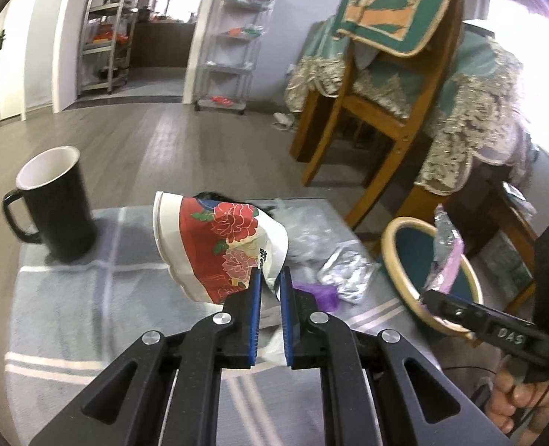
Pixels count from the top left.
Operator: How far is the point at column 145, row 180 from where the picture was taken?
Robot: 26.9 in
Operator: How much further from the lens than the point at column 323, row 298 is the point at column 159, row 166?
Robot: 21.0 in
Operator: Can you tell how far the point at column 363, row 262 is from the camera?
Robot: 12.5 in
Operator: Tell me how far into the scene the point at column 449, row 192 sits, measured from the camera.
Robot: 15.8 in
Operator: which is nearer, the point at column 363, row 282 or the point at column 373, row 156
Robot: the point at column 363, row 282
